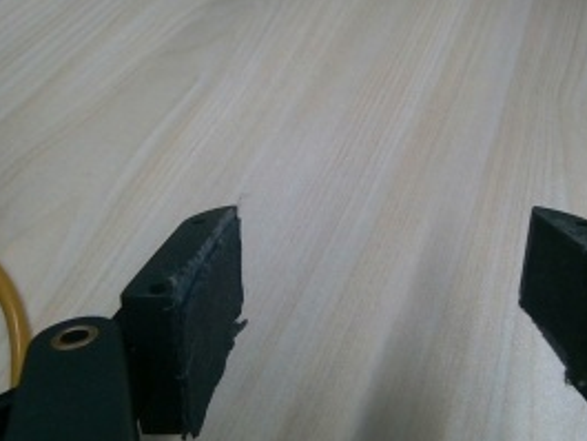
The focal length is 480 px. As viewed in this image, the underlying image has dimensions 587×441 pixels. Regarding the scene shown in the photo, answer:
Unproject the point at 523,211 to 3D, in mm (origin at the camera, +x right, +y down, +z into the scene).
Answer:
(81, -3, 161)

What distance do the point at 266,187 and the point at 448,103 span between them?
8.3 cm

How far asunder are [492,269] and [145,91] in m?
0.15

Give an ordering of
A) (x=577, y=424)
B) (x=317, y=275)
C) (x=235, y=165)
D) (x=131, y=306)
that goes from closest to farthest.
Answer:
(x=131, y=306) < (x=577, y=424) < (x=317, y=275) < (x=235, y=165)

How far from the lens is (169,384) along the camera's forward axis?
0.07 metres

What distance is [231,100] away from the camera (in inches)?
7.91

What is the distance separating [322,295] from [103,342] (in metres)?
0.09

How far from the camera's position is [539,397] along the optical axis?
12.9 centimetres

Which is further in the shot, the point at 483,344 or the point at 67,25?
the point at 67,25

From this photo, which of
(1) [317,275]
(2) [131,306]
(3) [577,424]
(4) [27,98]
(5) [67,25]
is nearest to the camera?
(2) [131,306]

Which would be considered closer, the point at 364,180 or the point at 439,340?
the point at 439,340

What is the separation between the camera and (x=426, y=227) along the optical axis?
0.16 meters

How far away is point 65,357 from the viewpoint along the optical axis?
0.07 m

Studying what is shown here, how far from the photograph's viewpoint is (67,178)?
0.608 feet

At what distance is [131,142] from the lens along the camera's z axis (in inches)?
7.57

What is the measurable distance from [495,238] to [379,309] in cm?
4.7

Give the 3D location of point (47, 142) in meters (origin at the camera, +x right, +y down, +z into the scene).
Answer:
(-0.095, -0.030, 0.196)

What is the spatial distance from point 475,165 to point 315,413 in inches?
4.10

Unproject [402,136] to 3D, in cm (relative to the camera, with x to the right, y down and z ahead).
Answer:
(4.2, -3.3, 18.4)

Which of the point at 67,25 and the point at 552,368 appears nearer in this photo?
the point at 552,368

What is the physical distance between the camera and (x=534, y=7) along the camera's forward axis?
22.1 cm

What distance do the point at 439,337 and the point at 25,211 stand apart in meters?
0.15

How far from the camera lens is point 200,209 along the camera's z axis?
0.17m
